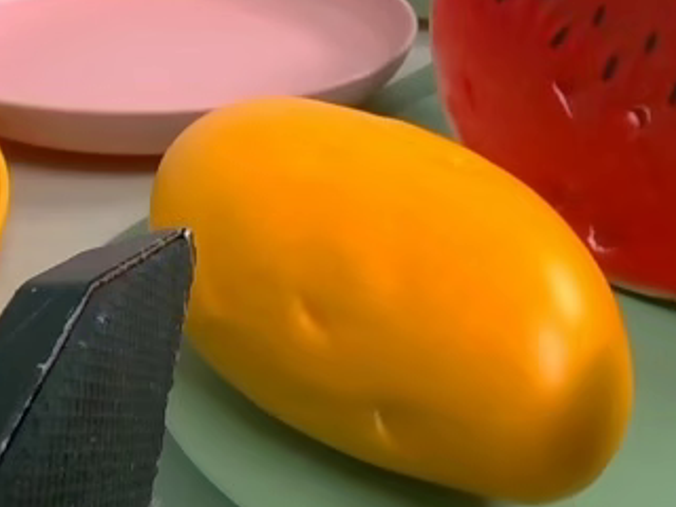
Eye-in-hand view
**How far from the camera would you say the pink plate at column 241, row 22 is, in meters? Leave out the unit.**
0.367

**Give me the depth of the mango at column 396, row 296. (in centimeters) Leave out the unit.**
12.5

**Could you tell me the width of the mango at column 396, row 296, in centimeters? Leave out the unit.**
5.8

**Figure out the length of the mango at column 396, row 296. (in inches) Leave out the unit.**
3.7

